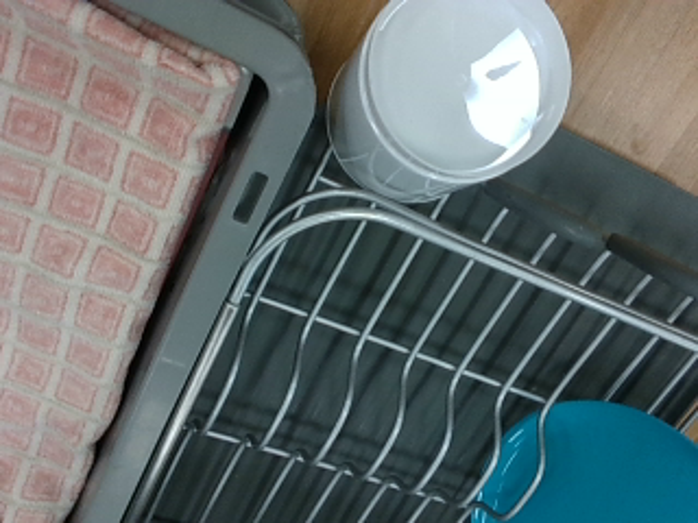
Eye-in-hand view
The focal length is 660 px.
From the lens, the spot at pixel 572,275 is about 38 cm away.
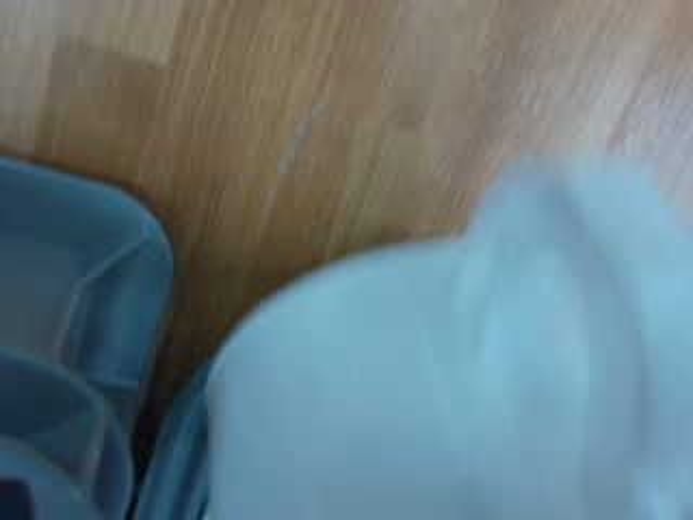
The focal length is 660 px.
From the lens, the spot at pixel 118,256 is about 17 cm away.
